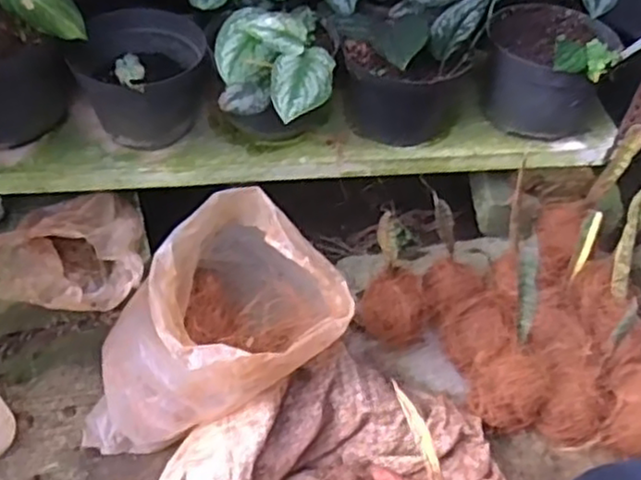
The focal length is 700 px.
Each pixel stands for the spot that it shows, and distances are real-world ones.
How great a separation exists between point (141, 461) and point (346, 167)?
0.451m

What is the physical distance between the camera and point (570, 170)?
100.5 centimetres

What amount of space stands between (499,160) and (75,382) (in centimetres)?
64.0

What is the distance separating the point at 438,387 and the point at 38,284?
20.54 inches

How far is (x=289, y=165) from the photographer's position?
942mm

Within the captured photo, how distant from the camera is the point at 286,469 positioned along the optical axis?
755 mm

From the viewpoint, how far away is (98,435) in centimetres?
80.4

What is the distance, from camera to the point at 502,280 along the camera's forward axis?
35.85 inches

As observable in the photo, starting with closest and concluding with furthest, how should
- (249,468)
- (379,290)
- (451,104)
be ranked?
(249,468), (379,290), (451,104)

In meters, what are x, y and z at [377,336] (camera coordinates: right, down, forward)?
(0.077, 0.128, 0.930)

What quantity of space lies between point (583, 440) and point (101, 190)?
682 millimetres

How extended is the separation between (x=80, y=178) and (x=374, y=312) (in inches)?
16.71

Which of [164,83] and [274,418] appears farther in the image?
[164,83]

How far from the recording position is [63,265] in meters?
0.881

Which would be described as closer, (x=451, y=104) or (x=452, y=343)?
(x=452, y=343)

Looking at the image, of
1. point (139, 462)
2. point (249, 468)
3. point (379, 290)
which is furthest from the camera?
point (379, 290)

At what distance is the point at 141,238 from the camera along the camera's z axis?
92.5 cm

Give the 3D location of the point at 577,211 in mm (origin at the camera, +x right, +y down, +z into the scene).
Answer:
(371, -41, 1000)

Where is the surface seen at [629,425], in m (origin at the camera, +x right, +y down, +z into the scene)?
(0.367, 0.220, 0.828)

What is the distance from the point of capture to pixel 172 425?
73.5 cm

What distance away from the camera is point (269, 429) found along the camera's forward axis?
739 mm

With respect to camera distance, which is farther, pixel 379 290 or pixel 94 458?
pixel 379 290

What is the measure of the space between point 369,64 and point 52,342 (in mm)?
553
